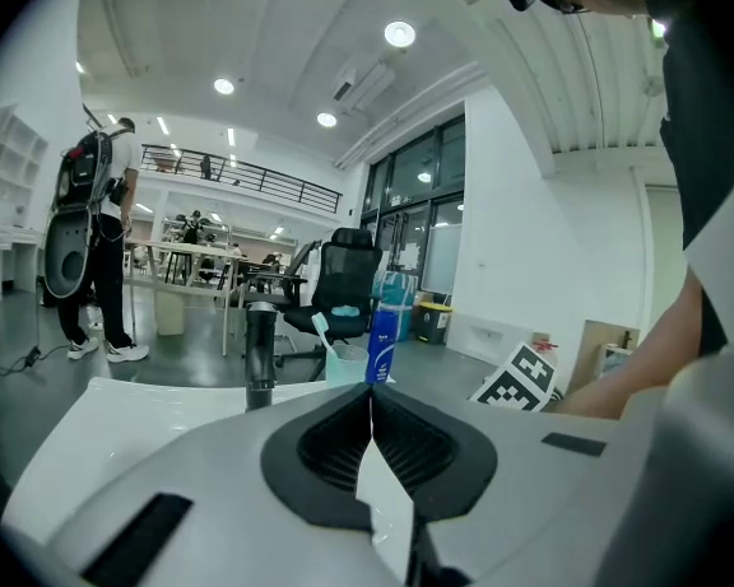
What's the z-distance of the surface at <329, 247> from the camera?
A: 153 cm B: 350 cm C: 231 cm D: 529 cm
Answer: A
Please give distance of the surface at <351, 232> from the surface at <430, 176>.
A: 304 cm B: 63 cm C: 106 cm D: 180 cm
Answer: A
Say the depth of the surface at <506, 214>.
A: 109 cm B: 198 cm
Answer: B
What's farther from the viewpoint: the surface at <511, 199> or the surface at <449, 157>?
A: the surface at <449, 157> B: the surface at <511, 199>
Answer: A
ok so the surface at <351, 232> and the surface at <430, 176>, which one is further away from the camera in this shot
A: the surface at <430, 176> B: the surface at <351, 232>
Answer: A
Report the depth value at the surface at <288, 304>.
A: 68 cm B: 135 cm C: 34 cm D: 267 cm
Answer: B
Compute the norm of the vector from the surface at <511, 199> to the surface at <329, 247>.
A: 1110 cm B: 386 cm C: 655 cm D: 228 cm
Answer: D
